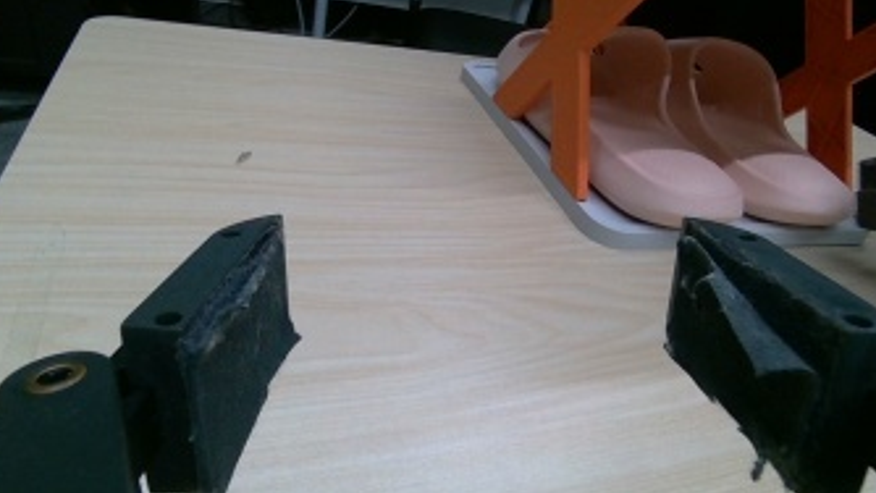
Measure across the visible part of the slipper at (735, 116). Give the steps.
True size ≈ 15.3 cm
Edge pixels: (687, 40), (804, 224)
Size in the image = √((804 − 687)² + (224 − 40)²) = 218 px
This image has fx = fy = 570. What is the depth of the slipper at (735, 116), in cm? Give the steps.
Depth = focal length × true size / size in the image = 570 × 15.3 / 218 = 40.0 cm
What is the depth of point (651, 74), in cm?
40.6
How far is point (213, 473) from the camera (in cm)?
7.2
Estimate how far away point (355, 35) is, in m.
2.008
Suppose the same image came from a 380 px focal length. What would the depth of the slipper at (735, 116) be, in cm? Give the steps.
Depth = focal length × true size / size in the image = 380 × 15.3 / 218 = 26.7 cm
